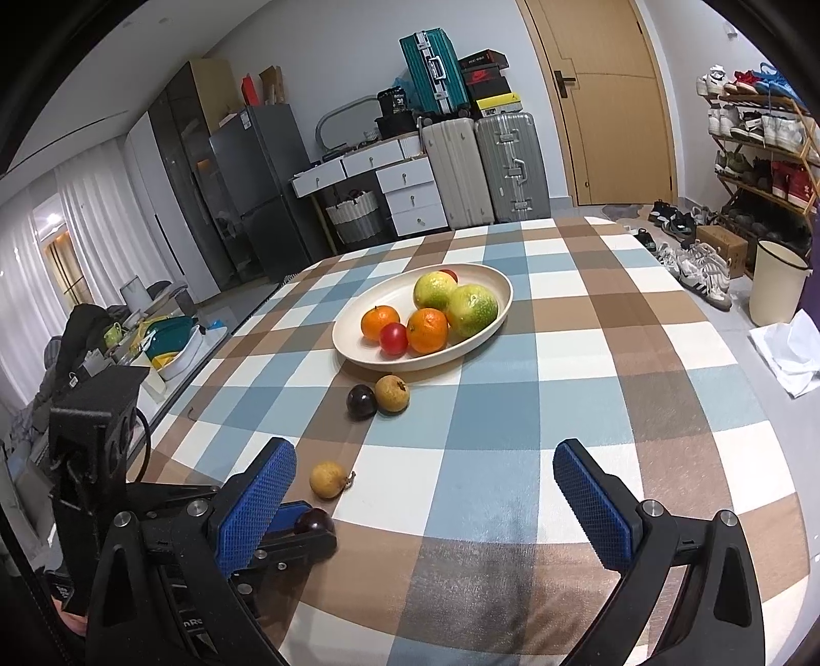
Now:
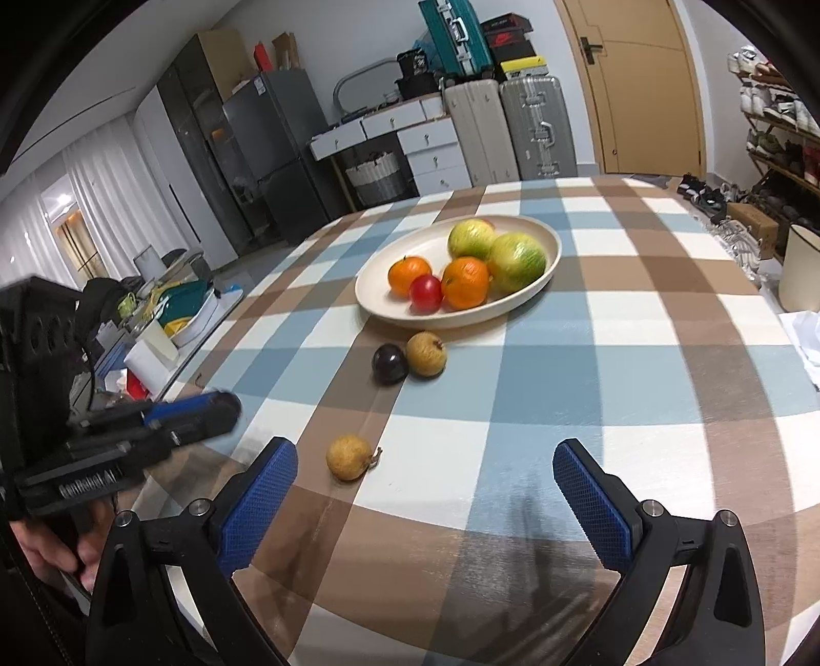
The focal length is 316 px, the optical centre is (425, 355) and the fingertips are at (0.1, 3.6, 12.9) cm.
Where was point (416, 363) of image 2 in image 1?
[383, 401]
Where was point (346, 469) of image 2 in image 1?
[325, 488]
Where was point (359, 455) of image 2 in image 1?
[336, 477]
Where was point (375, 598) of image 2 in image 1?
[351, 595]
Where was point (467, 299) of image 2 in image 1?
[428, 345]
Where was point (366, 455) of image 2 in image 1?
[342, 477]
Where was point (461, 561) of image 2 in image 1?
[420, 562]
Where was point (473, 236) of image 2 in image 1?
[434, 287]
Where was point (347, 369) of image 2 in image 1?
[325, 406]
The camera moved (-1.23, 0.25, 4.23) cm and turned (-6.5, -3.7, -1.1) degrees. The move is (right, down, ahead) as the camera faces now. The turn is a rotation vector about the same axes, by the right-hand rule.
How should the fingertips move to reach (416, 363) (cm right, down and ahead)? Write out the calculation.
Same point in image 1: (383, 401)
Lens distortion: small
Corrected for the turn = (383, 401) rotated by (6.5, 3.7, 1.1) degrees = (403, 364)
Parallax in x = 403 − 416 = -13 px
Pixels from centre = 403 − 425 = -22 px
Depth = (focal length × move right − pixels from centre × move ahead) / parallax = (316 × (-1.23) − (-22) × 4.23) / (-13) = (-388.68 − (-93.06)) / (-13) = -295.62 / (-13) = 22.7 cm
Right of the camera = (x − centre x) × depth / focal length = (416 − 425) × 22.7 / 316 = -0.6 cm
Down from the camera = (y − centre y) × depth / focal length = (363 − 355) × 22.7 / 316 = 0.6 cm
From the fingertips = (right, down, depth) − fingertips = (-0.6, 0.6, 22.7) − (0.1, 3.6, 12.9) = (-0.7, -3.0, 9.8) cm
Between the fingers? no
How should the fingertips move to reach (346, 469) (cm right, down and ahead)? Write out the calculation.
Same point in image 1: (325, 488)
Lens distortion: too large to triangulate
Depth ≈ 17.9 cm
Right of the camera ≈ -4.8 cm
Down from the camera ≈ 6.9 cm
From the fingertips = (right, down, depth) − fingertips = (-4.8, 6.9, 17.9) − (0.1, 3.6, 12.9) = (-4.9, 3.3, 5.0) cm
Between the fingers? no
